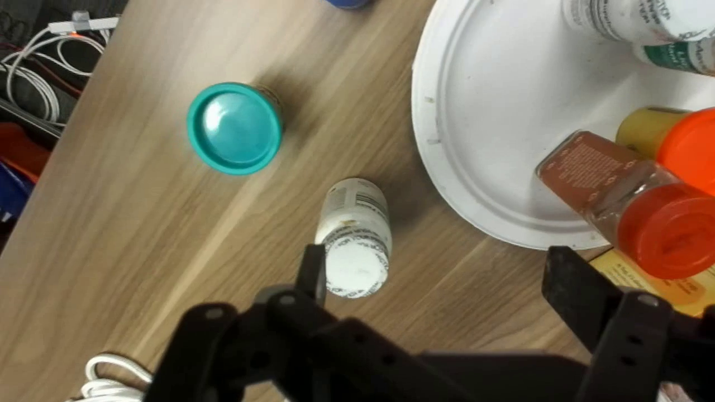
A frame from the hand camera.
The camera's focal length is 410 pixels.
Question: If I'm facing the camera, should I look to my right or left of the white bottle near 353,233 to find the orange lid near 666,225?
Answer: left

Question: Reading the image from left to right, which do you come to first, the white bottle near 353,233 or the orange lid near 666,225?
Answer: the white bottle

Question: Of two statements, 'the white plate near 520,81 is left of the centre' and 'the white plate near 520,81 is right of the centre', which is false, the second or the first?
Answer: the first

